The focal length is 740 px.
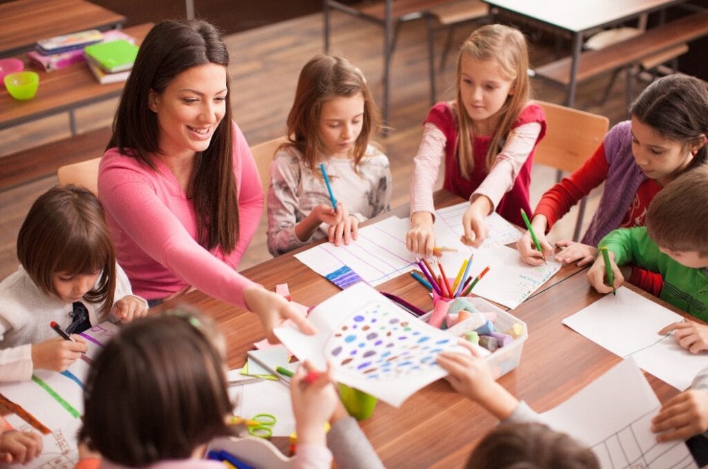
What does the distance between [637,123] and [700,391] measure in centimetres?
72

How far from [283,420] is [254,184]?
2.75 feet

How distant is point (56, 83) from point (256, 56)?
197 centimetres

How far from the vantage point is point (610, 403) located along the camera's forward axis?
48.5 inches

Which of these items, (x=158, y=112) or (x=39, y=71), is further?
(x=39, y=71)

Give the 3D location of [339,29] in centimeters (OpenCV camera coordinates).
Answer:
(-10, -140, 502)

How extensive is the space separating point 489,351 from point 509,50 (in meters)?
0.96

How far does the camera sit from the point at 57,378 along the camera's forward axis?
4.26 ft

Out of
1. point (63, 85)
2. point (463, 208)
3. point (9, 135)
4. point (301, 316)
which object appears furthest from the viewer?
point (9, 135)

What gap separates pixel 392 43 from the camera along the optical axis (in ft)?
14.4

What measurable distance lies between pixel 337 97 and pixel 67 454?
3.53 feet

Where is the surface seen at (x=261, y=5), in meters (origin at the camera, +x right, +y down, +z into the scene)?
(-0.59, -1.46, 4.71)

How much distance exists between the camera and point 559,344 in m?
1.41

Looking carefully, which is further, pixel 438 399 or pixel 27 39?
pixel 27 39

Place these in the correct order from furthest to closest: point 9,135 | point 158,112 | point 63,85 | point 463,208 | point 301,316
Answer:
point 9,135 → point 63,85 → point 463,208 → point 158,112 → point 301,316

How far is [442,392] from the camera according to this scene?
1288 mm

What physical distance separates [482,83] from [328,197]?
511 millimetres

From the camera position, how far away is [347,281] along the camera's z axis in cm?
158

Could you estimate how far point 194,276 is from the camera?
54.2 inches

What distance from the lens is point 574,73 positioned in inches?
124

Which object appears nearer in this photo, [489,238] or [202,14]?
[489,238]

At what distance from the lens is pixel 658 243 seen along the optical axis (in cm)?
150

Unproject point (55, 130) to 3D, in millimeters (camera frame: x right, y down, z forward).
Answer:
(-1525, -530, 3775)
